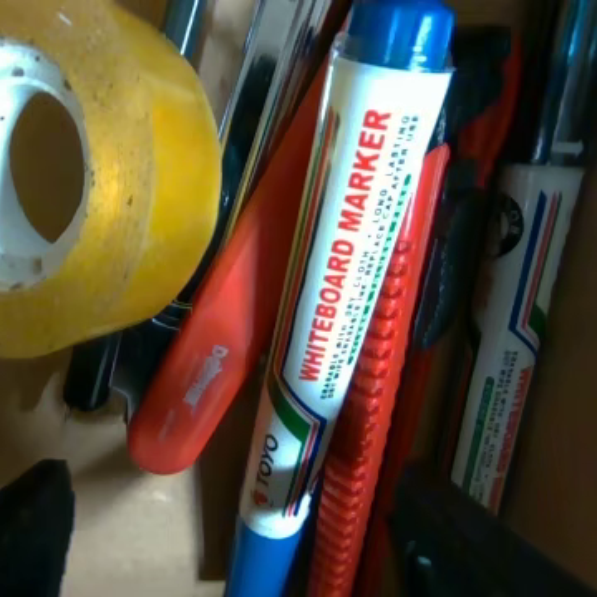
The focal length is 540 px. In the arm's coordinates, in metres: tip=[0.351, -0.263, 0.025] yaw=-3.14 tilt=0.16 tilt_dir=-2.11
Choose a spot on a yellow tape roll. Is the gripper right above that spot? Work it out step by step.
Yellow tape roll: pixel (43, 150)
Going straight down, the gripper lands at: (214, 460)
Gap right in the picture ≈ -0.031 m
Gap up in the picture ≈ 0.057 m
Picture right, in the arm's axes = (cos(yaw), sin(yaw)) = (cos(-3.14), sin(-3.14)) = (-1.000, -0.002)
Picture up, in the arm's axes = (-sin(yaw), cos(yaw)) = (0.002, -1.000)
Move = gap right · picture right + gap up · picture up = -0.031 · (-1.000, -0.002) + 0.057 · (0.002, -1.000) = (0.031, -0.057) m
New position = tip + move = (0.351, -0.263) + (0.031, -0.057) = (0.382, -0.320) m
Length of the move = √(0.031² + (-0.057)²) = 0.065 m
Lined up (within 0.02 m)? 0.065 ≥ 0.02, so no
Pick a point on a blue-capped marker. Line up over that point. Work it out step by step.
Blue-capped marker: pixel (387, 77)
Going straight down, the gripper lands at: (214, 460)
Gap right in the picture ≈ 0.021 m
Gap up in the picture ≈ 0.068 m
Picture right, in the arm's axes = (cos(yaw), sin(yaw)) = (cos(-3.14), sin(-3.14)) = (-1.000, -0.002)
Picture up, in the arm's axes = (-sin(yaw), cos(yaw)) = (0.002, -1.000)
Move = gap right · picture right + gap up · picture up = 0.021 · (-1.000, -0.002) + 0.068 · (0.002, -1.000) = (-0.021, -0.068) m
New position = tip + move = (0.351, -0.263) + (-0.021, -0.068) = (0.330, -0.331) m
Length of the move = √((-0.021)² + (-0.068)²) = 0.071 m
Lined up already (within 0.02 m)? 0.071 ≥ 0.02, so no
